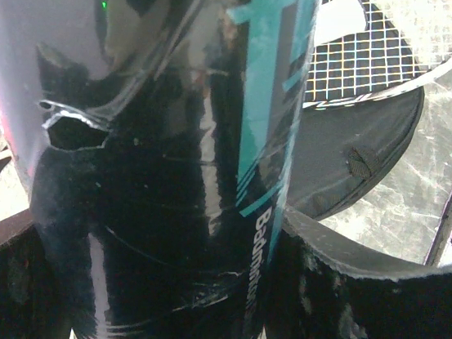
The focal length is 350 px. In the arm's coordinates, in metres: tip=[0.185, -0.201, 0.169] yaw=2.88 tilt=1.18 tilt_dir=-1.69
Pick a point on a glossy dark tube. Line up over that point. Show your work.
Glossy dark tube: at (142, 45)
Spot straight below the gripper: (171, 186)
Gap right in the image ≈ 0.033 m (measured in the arm's xy plane; from this camera angle, the point appears left of the landing spot)
Gap up in the image ≈ 0.005 m
Image right, in the arm's axes = (cos(yaw), sin(yaw)) = (cos(2.88), sin(2.88)) = (-0.966, 0.259)
Image up, in the arm's axes = (-sin(yaw), cos(yaw)) = (-0.259, -0.966)
Move = gap right × image right + gap up × image up = 0.033 × (-0.966, 0.259) + 0.005 × (-0.259, -0.966) = (-0.033, 0.004) m
Goal = tip + move = (0.185, -0.201) + (-0.033, 0.004) = (0.152, -0.197) m
Distance to move = √((-0.033)² + 0.004²) = 0.033 m
Lined up to begin with (within 0.02 m)? 0.033 ≥ 0.02, so no
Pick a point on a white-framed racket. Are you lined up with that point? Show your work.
White-framed racket: at (433, 2)
Spot straight below the gripper: (171, 186)
Gap right in the image ≈ 0.158 m
Gap up in the image ≈ 0.160 m
Image right, in the arm's axes = (cos(yaw), sin(yaw)) = (cos(2.88), sin(2.88)) = (-0.966, 0.259)
Image up, in the arm's axes = (-sin(yaw), cos(yaw)) = (-0.259, -0.966)
Move = gap right × image right + gap up × image up = 0.158 × (-0.966, 0.259) + 0.160 × (-0.259, -0.966) = (-0.194, -0.114) m
Goal = tip + move = (0.185, -0.201) + (-0.194, -0.114) = (-0.009, -0.315) m
Distance to move = √((-0.194)² + (-0.114)²) = 0.225 m
Lined up (within 0.02 m)? 0.225 ≥ 0.02, so no
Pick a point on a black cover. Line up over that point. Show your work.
Black cover: at (354, 138)
Spot straight below the gripper: (171, 186)
Gap right in the image ≈ 0.088 m
Gap up in the image ≈ 0.053 m
Image right, in the arm's axes = (cos(yaw), sin(yaw)) = (cos(2.88), sin(2.88)) = (-0.966, 0.259)
Image up, in the arm's axes = (-sin(yaw), cos(yaw)) = (-0.259, -0.966)
Move = gap right × image right + gap up × image up = 0.088 × (-0.966, 0.259) + 0.053 × (-0.259, -0.966) = (-0.099, -0.028) m
Goal = tip + move = (0.185, -0.201) + (-0.099, -0.028) = (0.086, -0.229) m
Distance to move = √((-0.099)² + (-0.028)²) = 0.103 m
Lined up to begin with (within 0.02 m)? 0.103 ≥ 0.02, so no
